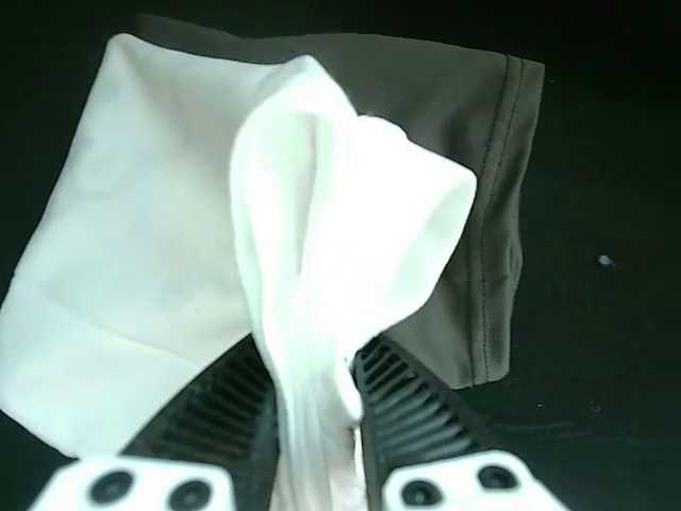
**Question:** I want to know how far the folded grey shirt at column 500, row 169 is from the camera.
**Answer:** 0.245 m

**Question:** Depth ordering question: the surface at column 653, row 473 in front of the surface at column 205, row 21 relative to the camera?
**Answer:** no

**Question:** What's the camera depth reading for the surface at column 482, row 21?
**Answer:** 0.249 m

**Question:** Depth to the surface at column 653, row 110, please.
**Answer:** 0.277 m

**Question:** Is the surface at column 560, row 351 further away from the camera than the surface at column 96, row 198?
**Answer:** yes

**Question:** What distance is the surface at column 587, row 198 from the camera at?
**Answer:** 0.268 m

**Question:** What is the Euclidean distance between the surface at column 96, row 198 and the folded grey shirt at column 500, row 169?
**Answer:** 0.187 m

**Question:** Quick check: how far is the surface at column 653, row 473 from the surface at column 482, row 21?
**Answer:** 0.277 m

